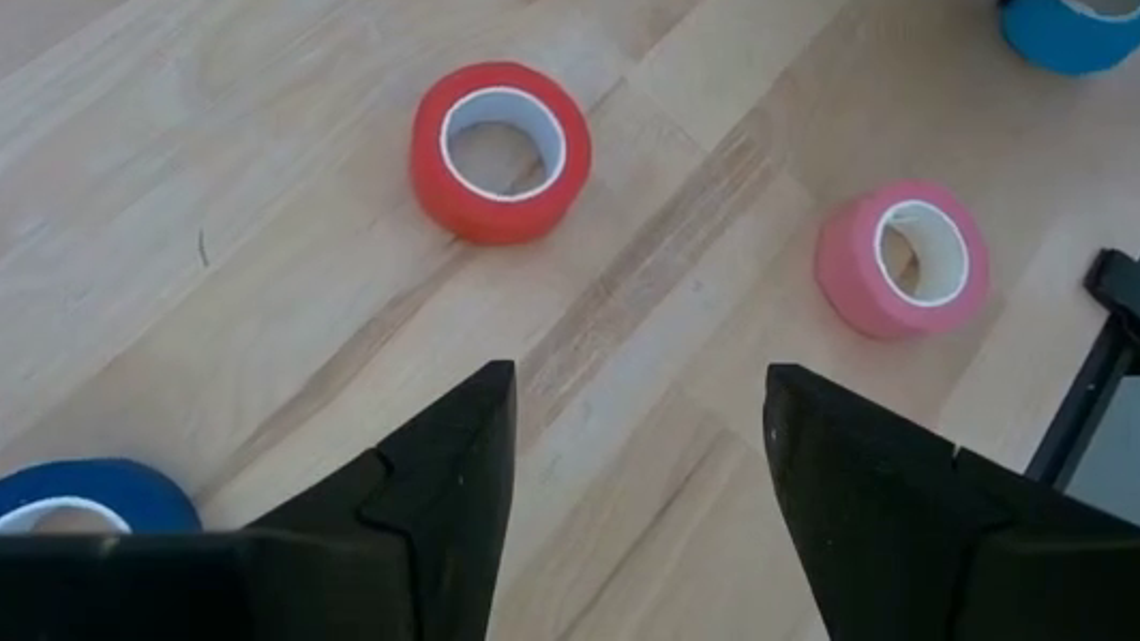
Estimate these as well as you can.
Width-wise, the pink tape roll at (916,209) comes in at 0.066 m.
A grasp on the red tape roll at (502,93) requires a jaw opening of about 0.060 m.
